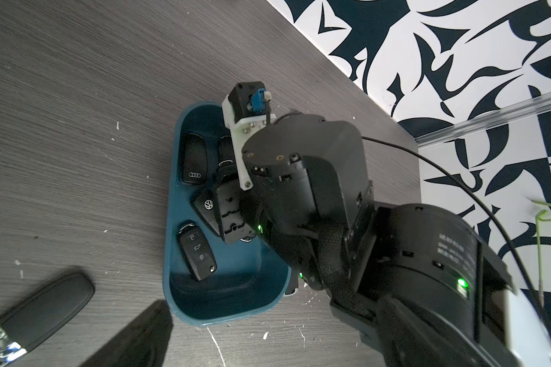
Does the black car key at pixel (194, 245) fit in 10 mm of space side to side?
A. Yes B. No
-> B
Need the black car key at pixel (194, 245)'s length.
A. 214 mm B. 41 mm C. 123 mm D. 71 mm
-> D
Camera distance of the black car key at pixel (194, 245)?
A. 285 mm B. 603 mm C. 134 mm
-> A
